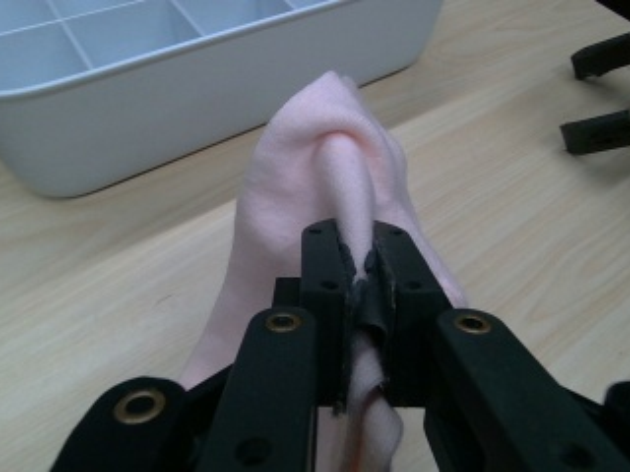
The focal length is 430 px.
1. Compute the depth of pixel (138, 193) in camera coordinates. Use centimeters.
24.3 centimeters
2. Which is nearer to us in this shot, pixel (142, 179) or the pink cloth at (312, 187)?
The pink cloth at (312, 187)
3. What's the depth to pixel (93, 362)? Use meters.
0.192 meters
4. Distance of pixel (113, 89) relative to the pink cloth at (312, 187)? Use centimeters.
12.4 centimeters
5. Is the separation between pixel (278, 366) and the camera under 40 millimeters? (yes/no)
No
